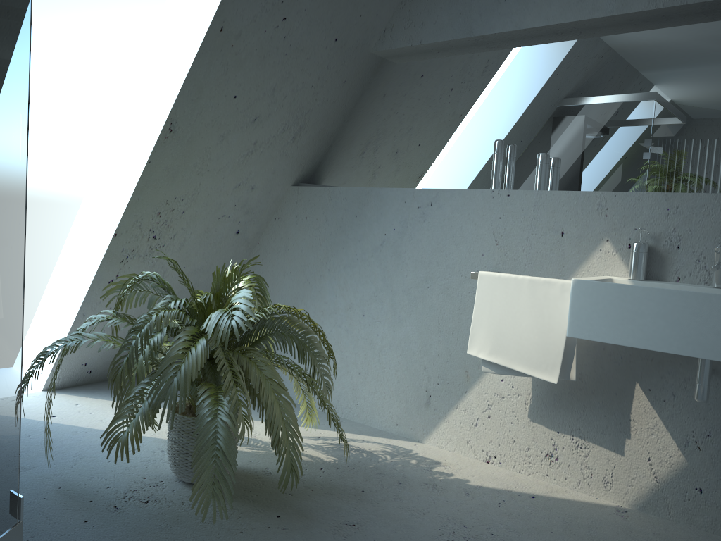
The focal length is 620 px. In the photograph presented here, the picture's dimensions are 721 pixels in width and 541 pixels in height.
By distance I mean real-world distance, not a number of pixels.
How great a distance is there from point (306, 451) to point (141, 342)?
3.50 ft

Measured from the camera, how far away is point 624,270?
244 cm

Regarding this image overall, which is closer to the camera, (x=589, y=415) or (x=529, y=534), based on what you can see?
(x=529, y=534)

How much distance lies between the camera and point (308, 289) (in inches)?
137

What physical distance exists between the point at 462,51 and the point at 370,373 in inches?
65.3

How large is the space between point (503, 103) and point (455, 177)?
0.40m

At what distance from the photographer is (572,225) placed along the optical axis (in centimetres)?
256

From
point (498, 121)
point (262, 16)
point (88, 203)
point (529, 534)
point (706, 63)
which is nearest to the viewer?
point (529, 534)

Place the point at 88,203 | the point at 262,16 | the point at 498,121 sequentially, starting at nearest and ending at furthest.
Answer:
the point at 262,16 → the point at 498,121 → the point at 88,203

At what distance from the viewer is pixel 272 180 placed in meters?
3.41

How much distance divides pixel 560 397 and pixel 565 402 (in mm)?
27

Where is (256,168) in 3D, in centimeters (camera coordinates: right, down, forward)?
(-54, -53, 327)

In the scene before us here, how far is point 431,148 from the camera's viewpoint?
10.2 feet

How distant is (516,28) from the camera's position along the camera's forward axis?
2.69 m

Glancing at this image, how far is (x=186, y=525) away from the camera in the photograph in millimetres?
2071

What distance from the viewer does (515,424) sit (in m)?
2.73

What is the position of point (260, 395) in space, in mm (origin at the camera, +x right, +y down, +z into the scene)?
(-343, 430, 2150)

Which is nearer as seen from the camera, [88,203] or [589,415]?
[589,415]

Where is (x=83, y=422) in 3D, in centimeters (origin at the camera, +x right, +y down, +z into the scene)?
(-133, 73, 300)

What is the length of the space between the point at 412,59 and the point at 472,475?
2022mm

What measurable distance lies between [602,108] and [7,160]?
2263 millimetres

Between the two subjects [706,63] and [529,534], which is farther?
[706,63]

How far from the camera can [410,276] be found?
120 inches
